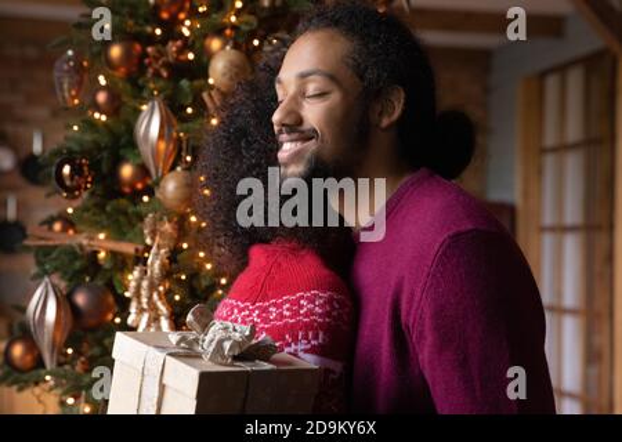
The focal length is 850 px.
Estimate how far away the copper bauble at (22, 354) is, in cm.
234.2
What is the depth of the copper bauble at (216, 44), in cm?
210.7
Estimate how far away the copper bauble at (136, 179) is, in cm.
222.5
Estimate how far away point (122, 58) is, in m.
2.188
